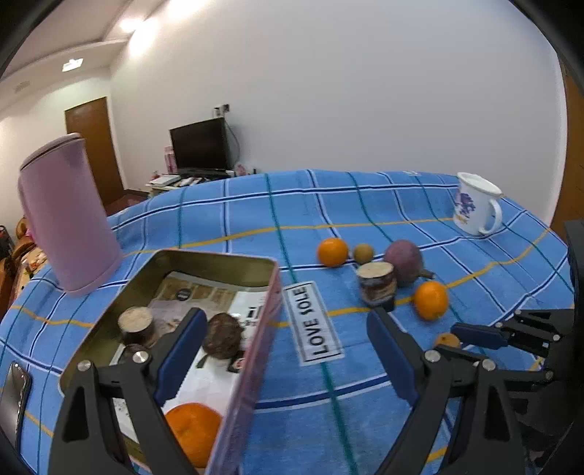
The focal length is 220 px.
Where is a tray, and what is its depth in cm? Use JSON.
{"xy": [248, 273], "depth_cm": 22.7}
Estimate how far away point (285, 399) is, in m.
0.140
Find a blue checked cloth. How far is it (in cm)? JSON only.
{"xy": [335, 416], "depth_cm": 12.4}
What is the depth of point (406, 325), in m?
0.184
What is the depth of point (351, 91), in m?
1.037
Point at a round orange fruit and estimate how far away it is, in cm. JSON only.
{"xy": [333, 249], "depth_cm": 25.9}
